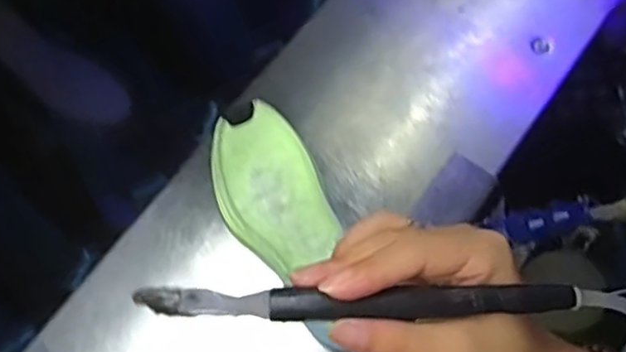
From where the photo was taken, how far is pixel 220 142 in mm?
574

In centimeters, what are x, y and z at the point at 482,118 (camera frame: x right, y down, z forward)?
(15.9, -5.3, 62.4)

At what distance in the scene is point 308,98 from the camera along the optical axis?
628 mm

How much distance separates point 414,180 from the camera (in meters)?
0.602

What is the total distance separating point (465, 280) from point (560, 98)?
845 mm

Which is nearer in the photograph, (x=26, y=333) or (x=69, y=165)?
(x=26, y=333)

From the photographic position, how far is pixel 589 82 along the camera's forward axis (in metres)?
0.998

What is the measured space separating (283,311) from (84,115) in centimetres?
48.6

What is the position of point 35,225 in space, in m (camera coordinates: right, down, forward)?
(-0.282, 0.051, 0.661)

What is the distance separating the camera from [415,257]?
259mm

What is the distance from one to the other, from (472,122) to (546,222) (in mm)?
175

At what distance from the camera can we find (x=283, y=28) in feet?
2.377

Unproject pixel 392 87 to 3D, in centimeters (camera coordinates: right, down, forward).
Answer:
(7.6, -8.5, 63.6)

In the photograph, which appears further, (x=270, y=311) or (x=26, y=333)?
(x=26, y=333)

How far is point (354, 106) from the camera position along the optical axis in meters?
0.629

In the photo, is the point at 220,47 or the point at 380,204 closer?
the point at 380,204

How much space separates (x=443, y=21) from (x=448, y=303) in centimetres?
46.7

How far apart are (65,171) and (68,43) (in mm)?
130

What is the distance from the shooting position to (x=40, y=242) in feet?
2.148

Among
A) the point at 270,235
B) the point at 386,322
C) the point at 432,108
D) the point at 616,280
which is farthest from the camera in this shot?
the point at 616,280

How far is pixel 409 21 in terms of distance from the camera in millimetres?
668

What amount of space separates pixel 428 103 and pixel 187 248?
263 millimetres

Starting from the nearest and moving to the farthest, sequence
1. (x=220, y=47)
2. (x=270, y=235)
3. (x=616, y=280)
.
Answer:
(x=270, y=235) → (x=220, y=47) → (x=616, y=280)
